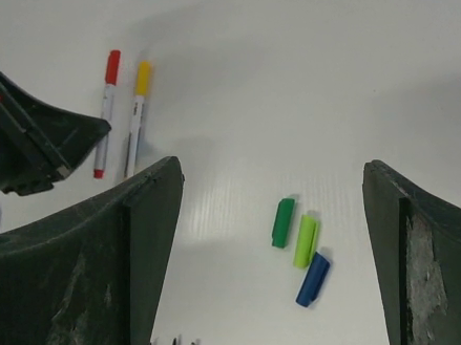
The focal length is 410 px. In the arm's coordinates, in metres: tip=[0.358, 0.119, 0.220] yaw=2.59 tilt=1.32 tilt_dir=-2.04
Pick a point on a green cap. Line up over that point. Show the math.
Green cap: pixel (286, 207)
Spot straight below the gripper: (362, 240)
Error right in the picture: about -0.061 m
Error up in the picture: about 0.028 m
Picture right, in the arm's axes = (cos(yaw), sin(yaw)) = (cos(2.59), sin(2.59)) = (-0.852, 0.524)
Picture up, in the arm's axes = (-sin(yaw), cos(yaw)) = (-0.524, -0.852)
Move = error right * picture right + error up * picture up = -0.061 * (-0.852, 0.524) + 0.028 * (-0.524, -0.852) = (0.037, -0.056) m
New position = tip + move = (0.358, 0.119) + (0.037, -0.056) = (0.395, 0.063) m
Length of the move = sqrt(0.037^2 + (-0.056)^2) = 0.067 m
Lined up to begin with (within 0.02 m)? 0.067 >= 0.02, so no
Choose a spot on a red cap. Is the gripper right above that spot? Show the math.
Red cap: pixel (113, 60)
Spot straight below the gripper: (362, 240)
Error right in the picture: about -0.255 m
Error up in the picture: about 0.199 m
Picture right, in the arm's axes = (cos(yaw), sin(yaw)) = (cos(2.59), sin(2.59)) = (-0.852, 0.524)
Picture up, in the arm's axes = (-sin(yaw), cos(yaw)) = (-0.524, -0.852)
Move = error right * picture right + error up * picture up = -0.255 * (-0.852, 0.524) + 0.199 * (-0.524, -0.852) = (0.113, -0.303) m
New position = tip + move = (0.358, 0.119) + (0.113, -0.303) = (0.471, -0.184) m
Length of the move = sqrt(0.113^2 + (-0.303)^2) = 0.323 m
Lined up (within 0.02 m)? 0.323 >= 0.02, so no
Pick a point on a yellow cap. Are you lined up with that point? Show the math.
Yellow cap: pixel (144, 68)
Spot straight below the gripper: (362, 240)
Error right in the picture: about -0.224 m
Error up in the picture: about 0.191 m
Picture right, in the arm's axes = (cos(yaw), sin(yaw)) = (cos(2.59), sin(2.59)) = (-0.852, 0.524)
Picture up, in the arm's axes = (-sin(yaw), cos(yaw)) = (-0.524, -0.852)
Move = error right * picture right + error up * picture up = -0.224 * (-0.852, 0.524) + 0.191 * (-0.524, -0.852) = (0.091, -0.280) m
New position = tip + move = (0.358, 0.119) + (0.091, -0.280) = (0.449, -0.161) m
Length of the move = sqrt(0.091^2 + (-0.280)^2) = 0.294 m
Lined up (within 0.02 m)? 0.294 >= 0.02, so no
